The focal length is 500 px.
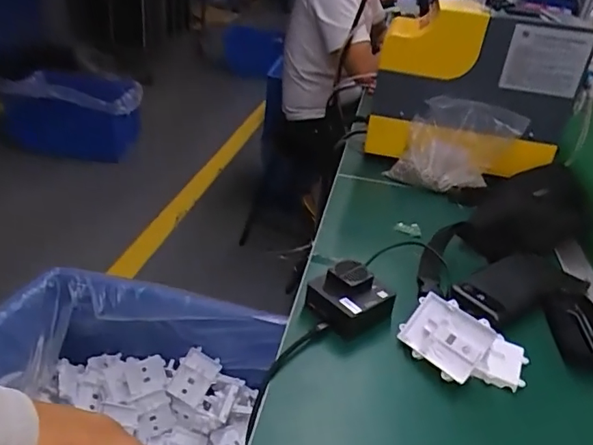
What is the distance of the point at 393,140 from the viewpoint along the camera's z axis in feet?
2.885

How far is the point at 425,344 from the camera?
0.515 metres

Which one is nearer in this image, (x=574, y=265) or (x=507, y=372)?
(x=507, y=372)

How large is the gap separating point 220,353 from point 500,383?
0.476 m

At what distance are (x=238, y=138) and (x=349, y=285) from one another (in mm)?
1737

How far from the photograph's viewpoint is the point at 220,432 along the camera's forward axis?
775 mm

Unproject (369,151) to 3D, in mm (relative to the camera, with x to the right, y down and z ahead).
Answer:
(131, -129, 910)

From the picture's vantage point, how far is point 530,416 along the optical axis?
553 millimetres

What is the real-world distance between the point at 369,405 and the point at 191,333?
0.359m

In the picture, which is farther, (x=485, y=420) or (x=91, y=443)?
(x=485, y=420)

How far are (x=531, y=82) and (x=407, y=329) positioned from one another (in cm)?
48.1

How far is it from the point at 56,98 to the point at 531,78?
186.1cm

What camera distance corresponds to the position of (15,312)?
75.1 cm

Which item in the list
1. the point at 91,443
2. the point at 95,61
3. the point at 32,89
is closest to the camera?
the point at 91,443

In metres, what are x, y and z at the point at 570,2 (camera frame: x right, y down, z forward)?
(1.286, -1.033, 2.365)

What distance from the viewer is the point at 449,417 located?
56.8 cm

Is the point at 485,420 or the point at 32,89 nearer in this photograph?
the point at 485,420

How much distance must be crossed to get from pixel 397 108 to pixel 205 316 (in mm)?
468

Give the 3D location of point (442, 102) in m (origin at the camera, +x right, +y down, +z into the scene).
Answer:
(0.241, -0.198, 0.834)

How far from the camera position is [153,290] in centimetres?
81.2

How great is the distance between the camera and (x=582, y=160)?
4.850 ft

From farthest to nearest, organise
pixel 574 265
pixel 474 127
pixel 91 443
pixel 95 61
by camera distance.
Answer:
pixel 95 61, pixel 474 127, pixel 574 265, pixel 91 443

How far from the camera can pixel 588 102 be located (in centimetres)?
83.2
